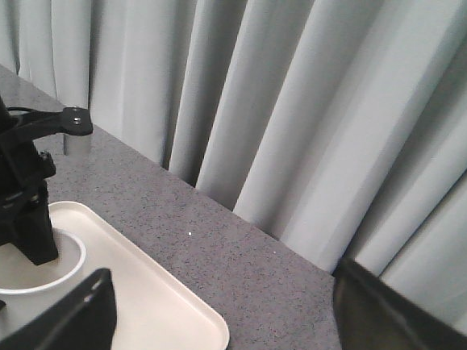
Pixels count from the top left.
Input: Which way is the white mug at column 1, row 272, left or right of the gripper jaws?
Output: Left, I think.
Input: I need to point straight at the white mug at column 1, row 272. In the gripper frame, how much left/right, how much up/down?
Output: Shift 208 millimetres left and 134 millimetres down.
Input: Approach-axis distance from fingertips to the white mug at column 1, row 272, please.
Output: Approx. 218 millimetres.
